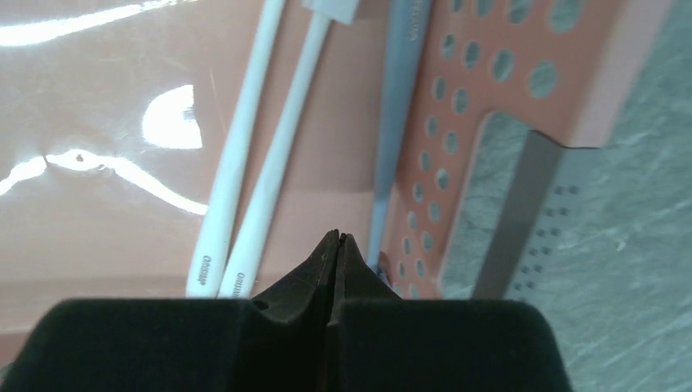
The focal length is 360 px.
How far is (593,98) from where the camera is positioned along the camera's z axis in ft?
0.237

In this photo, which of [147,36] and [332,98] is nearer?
[147,36]

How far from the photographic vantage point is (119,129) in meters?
0.134

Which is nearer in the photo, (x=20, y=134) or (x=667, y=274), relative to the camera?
(x=20, y=134)

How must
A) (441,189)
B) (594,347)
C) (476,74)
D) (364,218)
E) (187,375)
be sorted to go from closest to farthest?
(187,375) < (476,74) < (441,189) < (364,218) < (594,347)

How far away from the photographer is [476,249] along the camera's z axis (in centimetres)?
20.9

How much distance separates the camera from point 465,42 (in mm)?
112

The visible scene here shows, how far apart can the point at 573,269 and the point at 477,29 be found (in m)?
0.201

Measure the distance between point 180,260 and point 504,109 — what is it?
155 mm

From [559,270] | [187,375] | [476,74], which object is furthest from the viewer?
[559,270]

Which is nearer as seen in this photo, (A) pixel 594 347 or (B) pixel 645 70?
(B) pixel 645 70

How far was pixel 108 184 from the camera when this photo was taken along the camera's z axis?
0.144 meters

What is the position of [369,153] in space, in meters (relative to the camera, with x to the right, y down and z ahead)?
(0.008, -0.018, 0.161)

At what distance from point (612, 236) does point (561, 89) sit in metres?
0.201

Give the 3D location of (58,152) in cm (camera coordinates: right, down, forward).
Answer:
(-11.3, -1.6, 13.4)

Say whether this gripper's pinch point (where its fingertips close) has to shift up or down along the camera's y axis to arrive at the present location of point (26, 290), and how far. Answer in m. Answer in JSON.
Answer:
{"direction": "down", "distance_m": 0.026}

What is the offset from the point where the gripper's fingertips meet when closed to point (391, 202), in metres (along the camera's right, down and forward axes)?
(0.025, -0.015, 0.025)

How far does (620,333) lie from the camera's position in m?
0.296

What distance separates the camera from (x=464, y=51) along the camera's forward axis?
11.2 cm

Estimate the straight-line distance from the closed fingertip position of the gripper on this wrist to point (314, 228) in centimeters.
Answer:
3.0

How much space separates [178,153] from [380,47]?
9.2 centimetres

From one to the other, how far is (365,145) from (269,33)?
59mm

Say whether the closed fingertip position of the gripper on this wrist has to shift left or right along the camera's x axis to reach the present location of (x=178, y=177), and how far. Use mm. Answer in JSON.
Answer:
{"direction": "left", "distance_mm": 68}

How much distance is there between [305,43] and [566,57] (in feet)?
0.294

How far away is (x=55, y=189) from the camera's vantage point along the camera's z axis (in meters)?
0.141

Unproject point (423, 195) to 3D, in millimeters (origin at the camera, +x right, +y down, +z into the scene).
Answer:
(28, 0, 141)

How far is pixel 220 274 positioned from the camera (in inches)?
6.97
